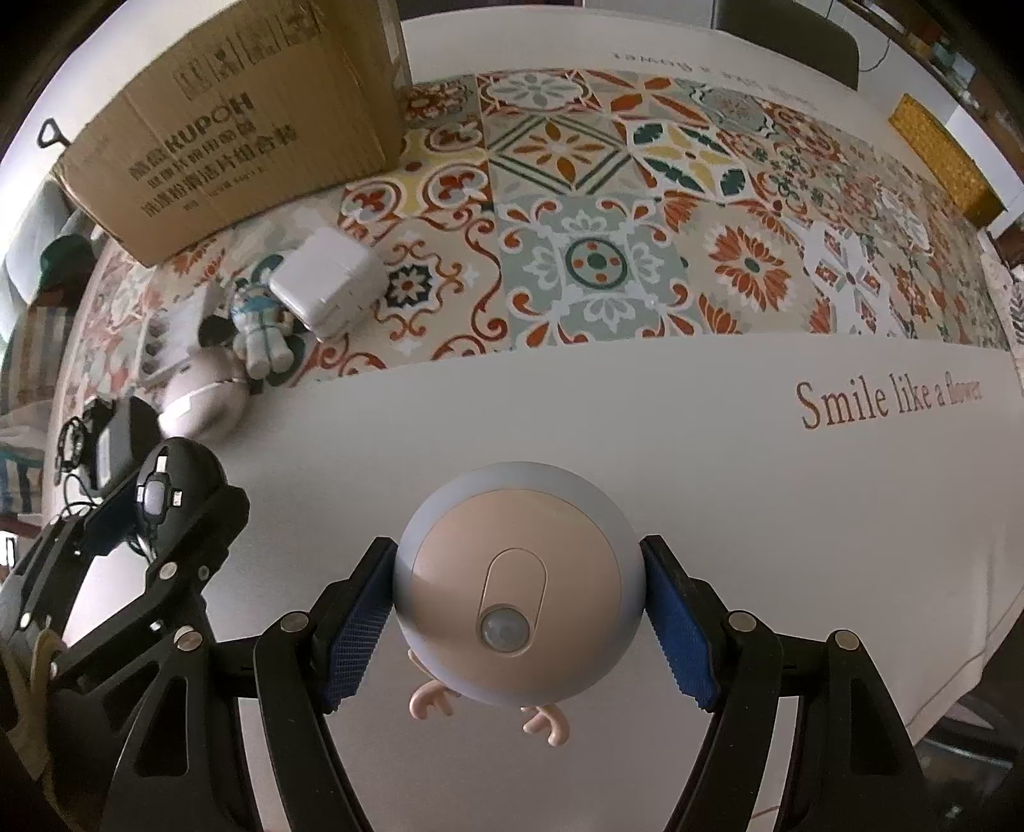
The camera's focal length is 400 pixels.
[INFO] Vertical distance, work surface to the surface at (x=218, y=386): 26 millimeters
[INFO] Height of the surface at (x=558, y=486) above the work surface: 50 millimeters
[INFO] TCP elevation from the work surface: 19 millimeters
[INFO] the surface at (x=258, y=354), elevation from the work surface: 18 millimeters
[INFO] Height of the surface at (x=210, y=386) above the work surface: 28 millimeters
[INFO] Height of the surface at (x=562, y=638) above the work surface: 58 millimeters
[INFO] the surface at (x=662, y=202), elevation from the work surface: 0 millimeters
